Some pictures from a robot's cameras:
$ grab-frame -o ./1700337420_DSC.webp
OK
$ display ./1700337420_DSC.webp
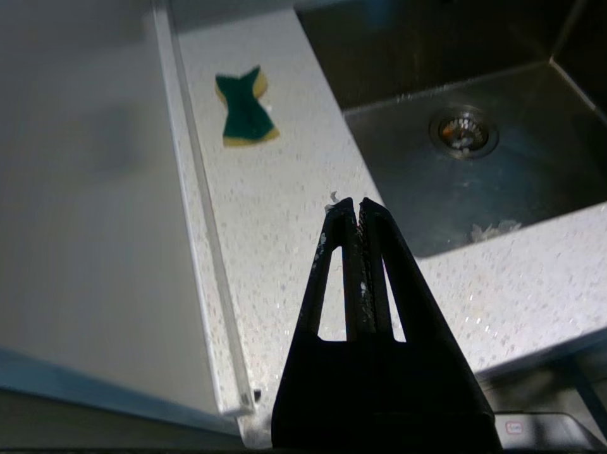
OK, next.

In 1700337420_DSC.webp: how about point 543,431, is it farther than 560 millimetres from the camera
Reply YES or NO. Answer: YES
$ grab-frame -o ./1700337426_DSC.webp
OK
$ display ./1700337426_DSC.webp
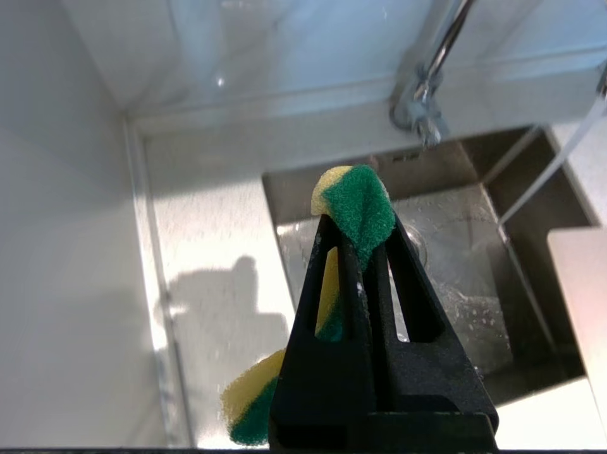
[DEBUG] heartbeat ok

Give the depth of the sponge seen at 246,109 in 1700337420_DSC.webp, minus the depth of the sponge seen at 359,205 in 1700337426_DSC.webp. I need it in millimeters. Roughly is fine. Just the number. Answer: 324
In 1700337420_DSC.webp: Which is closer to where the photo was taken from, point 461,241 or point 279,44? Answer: point 279,44
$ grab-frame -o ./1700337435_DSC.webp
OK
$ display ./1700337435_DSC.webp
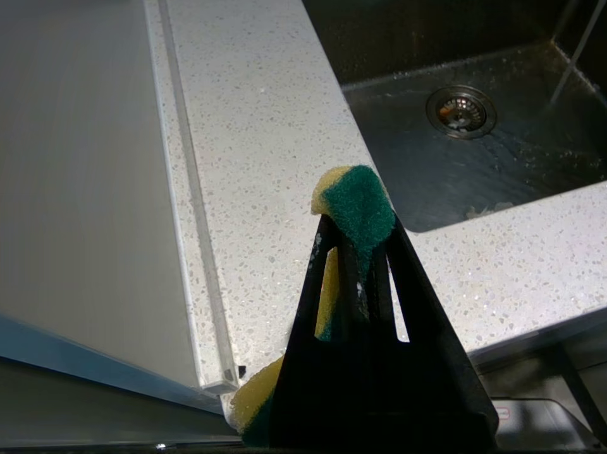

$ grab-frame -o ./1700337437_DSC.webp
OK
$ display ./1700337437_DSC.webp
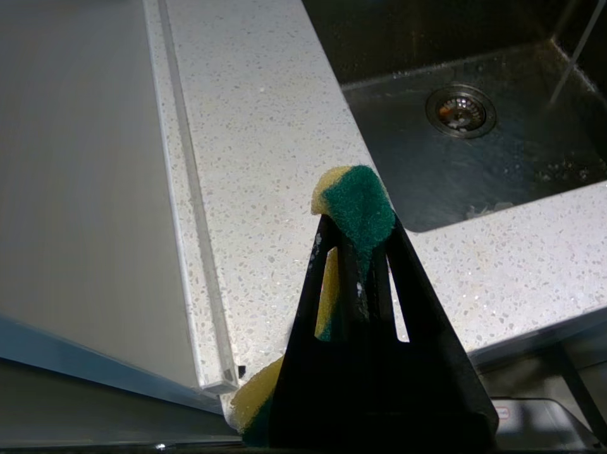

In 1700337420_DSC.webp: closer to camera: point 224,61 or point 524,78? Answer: point 224,61
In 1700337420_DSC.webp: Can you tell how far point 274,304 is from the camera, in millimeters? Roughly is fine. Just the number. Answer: 355
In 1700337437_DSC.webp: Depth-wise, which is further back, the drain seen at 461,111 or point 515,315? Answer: drain seen at 461,111
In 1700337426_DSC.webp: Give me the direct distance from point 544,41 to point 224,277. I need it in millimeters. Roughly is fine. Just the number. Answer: 651
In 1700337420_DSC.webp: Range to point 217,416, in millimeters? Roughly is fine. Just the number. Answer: 268
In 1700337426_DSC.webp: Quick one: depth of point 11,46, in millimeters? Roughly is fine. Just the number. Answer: 304
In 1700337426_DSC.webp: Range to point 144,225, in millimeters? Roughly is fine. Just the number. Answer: 531
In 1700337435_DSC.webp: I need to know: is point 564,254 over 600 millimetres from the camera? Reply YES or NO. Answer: NO
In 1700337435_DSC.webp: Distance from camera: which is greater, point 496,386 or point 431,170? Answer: point 496,386
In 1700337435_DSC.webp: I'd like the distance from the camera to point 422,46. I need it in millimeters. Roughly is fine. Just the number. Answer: 695
